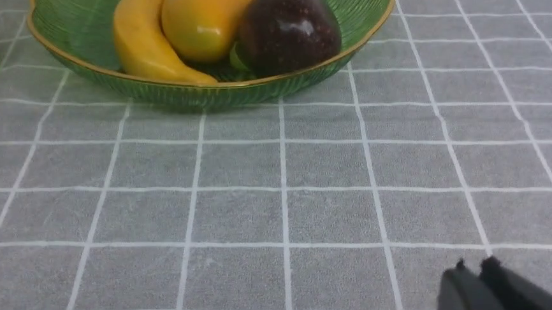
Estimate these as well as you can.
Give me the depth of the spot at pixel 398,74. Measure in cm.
Roughly 39.7 cm.

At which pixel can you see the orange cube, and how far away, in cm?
I'd need a view that shows the orange cube, and this one doesn't.

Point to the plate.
78,2

